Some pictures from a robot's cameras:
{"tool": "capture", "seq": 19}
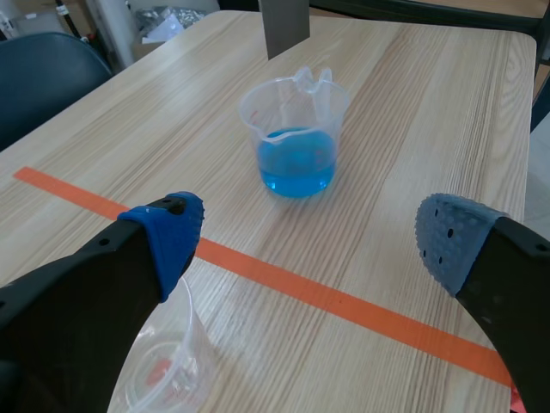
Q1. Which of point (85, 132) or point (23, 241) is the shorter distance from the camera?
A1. point (23, 241)

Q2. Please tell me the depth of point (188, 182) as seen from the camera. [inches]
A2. 14.3 in

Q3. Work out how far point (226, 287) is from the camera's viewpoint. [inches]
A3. 10.8 in

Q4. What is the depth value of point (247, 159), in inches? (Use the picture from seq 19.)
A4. 15.0 in

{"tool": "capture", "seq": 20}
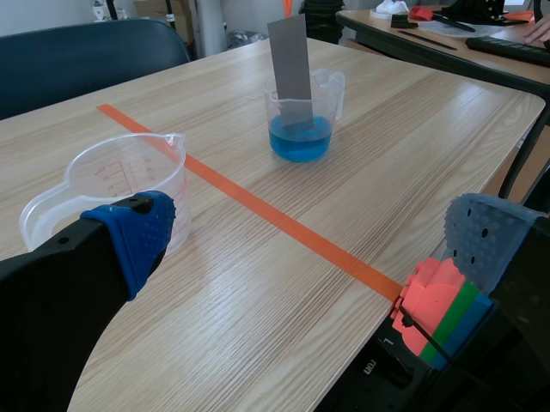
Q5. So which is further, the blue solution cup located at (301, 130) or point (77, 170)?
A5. the blue solution cup located at (301, 130)

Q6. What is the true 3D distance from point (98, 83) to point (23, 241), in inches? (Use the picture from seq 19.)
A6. 13.5 in

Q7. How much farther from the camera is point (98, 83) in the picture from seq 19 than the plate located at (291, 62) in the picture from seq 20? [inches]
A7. 7.3 in

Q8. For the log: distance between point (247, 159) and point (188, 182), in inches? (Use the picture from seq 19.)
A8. 2.7 in

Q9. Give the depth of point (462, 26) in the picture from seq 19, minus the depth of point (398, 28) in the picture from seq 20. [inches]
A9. -12.0 in

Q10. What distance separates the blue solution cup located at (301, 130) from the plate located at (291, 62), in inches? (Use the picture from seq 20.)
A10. 3.0 in

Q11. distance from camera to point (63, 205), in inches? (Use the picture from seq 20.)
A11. 9.4 in

